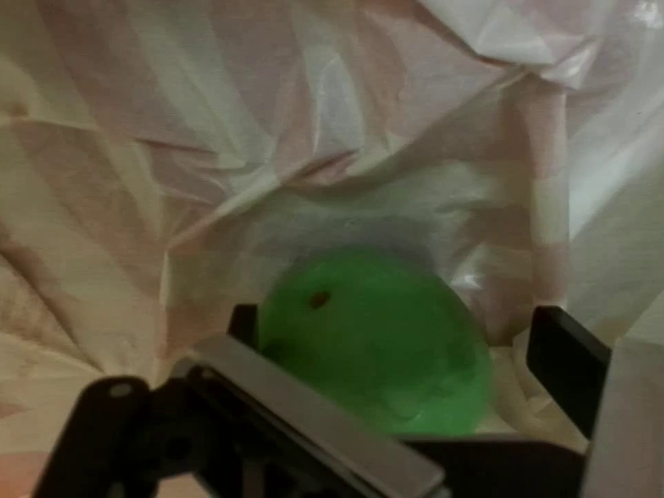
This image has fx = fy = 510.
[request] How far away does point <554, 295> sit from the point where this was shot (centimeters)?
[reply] 18.6 centimeters
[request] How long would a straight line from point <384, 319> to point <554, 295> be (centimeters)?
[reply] 7.2 centimeters
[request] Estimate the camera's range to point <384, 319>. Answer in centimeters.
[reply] 15.2 centimeters
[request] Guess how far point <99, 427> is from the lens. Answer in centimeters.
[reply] 8.9 centimeters
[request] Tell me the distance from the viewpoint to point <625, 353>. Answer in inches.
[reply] 4.9 inches
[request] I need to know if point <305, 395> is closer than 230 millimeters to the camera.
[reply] yes
